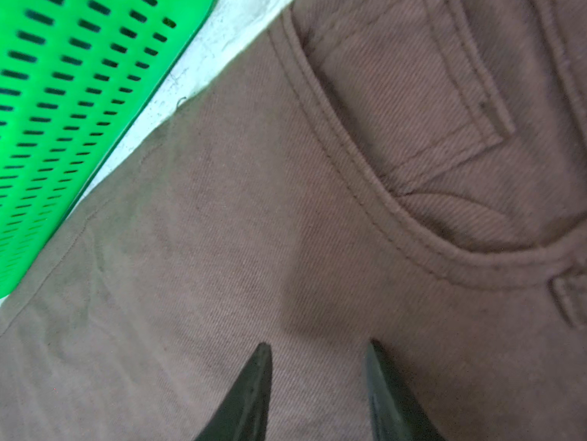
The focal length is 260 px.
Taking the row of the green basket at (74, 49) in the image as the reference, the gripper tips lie below it.
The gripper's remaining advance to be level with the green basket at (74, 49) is 4.5 centimetres.
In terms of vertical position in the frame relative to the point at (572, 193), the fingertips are further down.
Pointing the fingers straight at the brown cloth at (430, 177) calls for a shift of 3.9 centimetres right and 5.7 centimetres up.
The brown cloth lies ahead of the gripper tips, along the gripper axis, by 2.1 centimetres.
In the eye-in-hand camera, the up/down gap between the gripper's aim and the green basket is 9.4 centimetres up.
